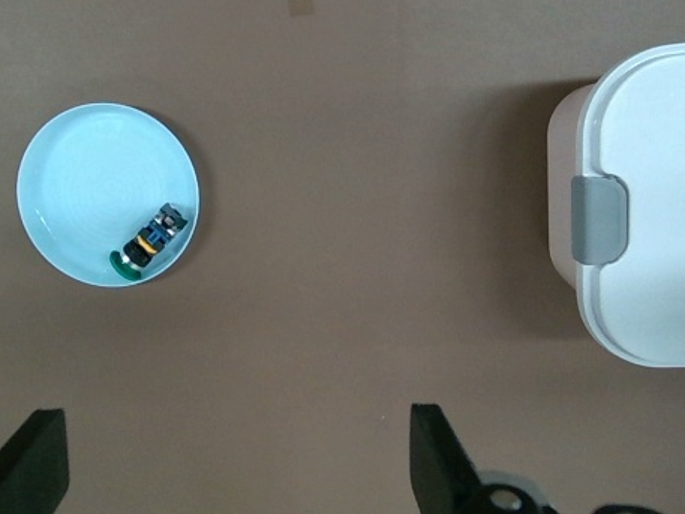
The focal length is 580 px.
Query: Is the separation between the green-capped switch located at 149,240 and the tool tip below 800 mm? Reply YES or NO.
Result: YES
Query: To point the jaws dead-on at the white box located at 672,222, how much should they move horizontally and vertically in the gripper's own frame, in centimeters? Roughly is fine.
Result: In the gripper's frame, pointing the fingers straight at the white box located at 672,222 calls for a shift of 29 cm to the right and 2 cm up.
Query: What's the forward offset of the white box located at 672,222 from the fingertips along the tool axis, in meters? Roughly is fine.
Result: The axial distance from the jaws to the white box located at 672,222 is 0.25 m.
